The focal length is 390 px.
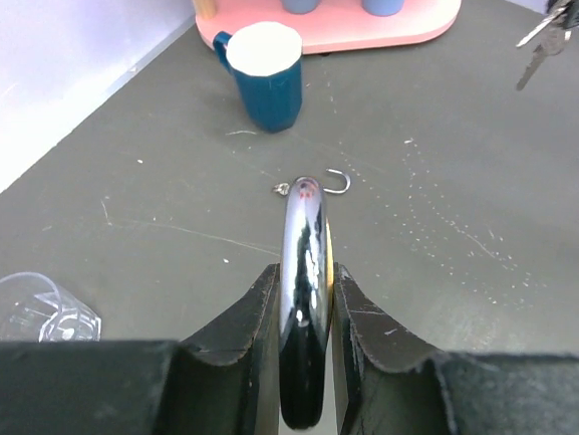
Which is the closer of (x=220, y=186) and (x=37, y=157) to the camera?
(x=220, y=186)

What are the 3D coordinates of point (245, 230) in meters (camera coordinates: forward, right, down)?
(0.464, -0.051, 0.015)

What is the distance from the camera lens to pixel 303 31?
1.853 feet

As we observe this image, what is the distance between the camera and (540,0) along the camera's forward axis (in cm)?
58.7

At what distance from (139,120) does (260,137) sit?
0.568 feet

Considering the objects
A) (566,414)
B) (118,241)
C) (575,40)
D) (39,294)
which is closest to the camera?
(566,414)

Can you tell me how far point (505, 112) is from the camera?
510mm

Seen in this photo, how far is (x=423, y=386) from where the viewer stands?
0.040 m

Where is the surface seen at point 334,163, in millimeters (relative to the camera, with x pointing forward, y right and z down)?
(495, 57, -68)

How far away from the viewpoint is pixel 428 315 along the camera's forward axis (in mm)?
403

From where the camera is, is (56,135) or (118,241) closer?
(118,241)

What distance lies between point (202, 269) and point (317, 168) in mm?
186

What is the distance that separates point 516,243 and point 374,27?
35.4 centimetres

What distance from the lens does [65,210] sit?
19.49 inches

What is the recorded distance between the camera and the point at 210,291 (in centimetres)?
43.4

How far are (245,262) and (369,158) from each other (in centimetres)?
20.3

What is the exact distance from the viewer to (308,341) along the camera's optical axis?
103 mm

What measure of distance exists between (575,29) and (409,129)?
32.0cm

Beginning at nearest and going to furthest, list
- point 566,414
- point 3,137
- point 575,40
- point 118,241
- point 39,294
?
1. point 566,414
2. point 39,294
3. point 118,241
4. point 3,137
5. point 575,40

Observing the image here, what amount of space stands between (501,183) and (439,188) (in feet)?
0.251

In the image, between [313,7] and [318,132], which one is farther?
[313,7]

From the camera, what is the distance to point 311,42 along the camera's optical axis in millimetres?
555

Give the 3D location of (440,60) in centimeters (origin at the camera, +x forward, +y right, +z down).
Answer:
(55.7, 21.7, -22.6)
